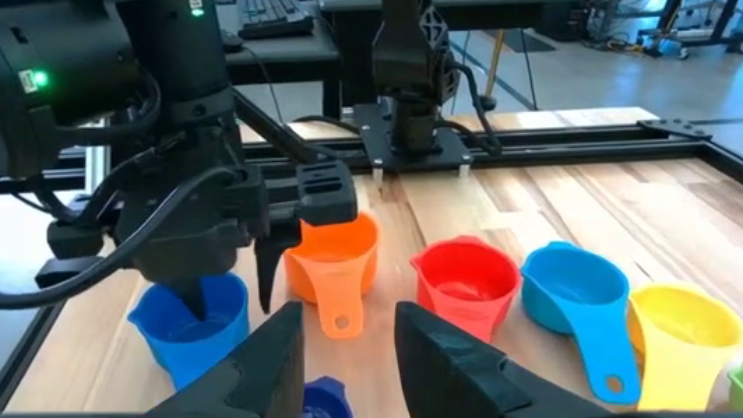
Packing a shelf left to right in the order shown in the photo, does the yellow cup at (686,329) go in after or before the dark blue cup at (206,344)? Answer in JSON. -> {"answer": "after"}
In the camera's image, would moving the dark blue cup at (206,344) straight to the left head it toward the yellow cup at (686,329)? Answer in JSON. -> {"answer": "no"}
